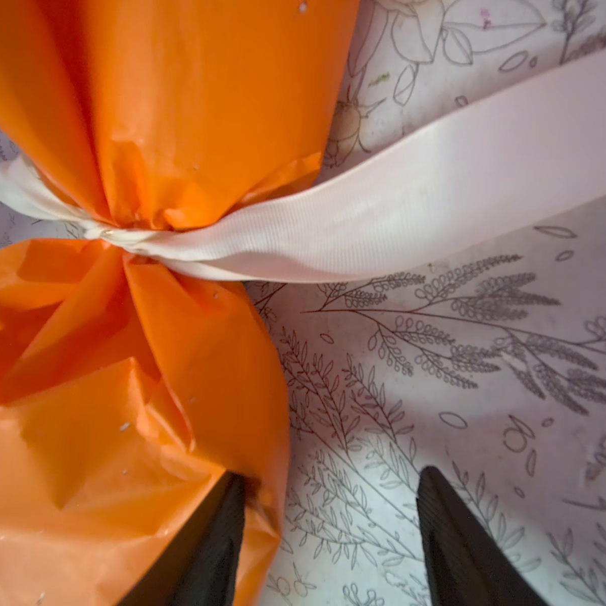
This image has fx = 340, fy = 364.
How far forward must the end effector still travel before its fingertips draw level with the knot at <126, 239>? Approximately 3.7 cm.
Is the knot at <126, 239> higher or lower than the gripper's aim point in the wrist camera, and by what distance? Should be 5.6 cm up.
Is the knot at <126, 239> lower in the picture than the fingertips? Nope.
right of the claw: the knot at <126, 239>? nope
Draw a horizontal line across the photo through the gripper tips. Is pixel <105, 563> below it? Yep.
